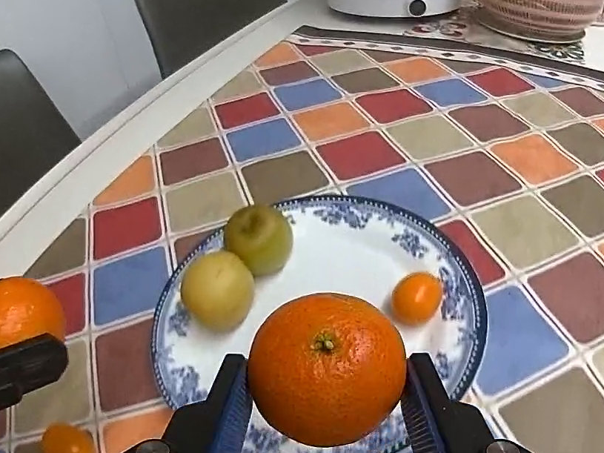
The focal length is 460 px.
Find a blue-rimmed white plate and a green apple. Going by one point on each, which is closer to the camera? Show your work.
Blue-rimmed white plate: at (354, 245), depth ≈ 33.8 cm
Green apple: at (259, 236), depth ≈ 30.2 cm
Depths: 30.2 < 33.8
Answer: green apple
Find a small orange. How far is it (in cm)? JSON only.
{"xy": [16, 309], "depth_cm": 13.1}
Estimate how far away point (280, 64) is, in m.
0.609
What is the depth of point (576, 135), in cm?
43.0
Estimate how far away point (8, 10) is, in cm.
71.6
